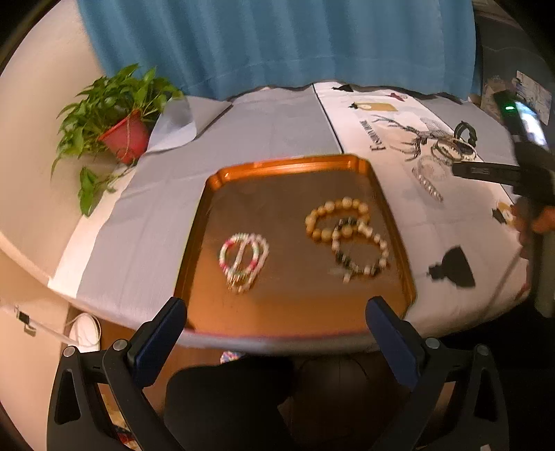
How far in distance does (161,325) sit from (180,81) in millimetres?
709

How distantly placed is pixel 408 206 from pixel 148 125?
2.183 ft

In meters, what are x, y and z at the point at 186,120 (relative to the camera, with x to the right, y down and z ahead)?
(-0.263, -0.334, 0.519)

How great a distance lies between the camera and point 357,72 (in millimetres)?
455

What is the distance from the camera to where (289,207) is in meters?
0.280

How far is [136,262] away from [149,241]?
4.1cm

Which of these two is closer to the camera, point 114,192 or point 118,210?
point 118,210

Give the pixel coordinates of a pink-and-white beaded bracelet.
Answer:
[244,261]

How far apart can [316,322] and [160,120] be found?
0.622 m

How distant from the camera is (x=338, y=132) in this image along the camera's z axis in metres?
0.374

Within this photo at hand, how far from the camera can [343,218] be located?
0.233 metres

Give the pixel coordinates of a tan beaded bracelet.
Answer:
(335, 219)

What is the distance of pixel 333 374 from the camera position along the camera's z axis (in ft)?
1.824

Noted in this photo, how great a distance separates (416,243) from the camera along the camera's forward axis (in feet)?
0.687

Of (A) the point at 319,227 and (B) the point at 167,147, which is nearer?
(A) the point at 319,227

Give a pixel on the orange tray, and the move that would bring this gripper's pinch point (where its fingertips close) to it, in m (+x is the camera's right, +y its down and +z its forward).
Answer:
(208, 208), offset (-0.102, -0.075, 0.180)

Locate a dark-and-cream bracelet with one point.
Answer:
(361, 252)

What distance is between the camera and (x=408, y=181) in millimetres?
266

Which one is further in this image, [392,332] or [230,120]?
[230,120]

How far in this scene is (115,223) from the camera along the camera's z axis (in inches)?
14.14

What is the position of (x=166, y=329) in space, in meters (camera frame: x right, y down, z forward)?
(-0.050, 0.043, 0.081)
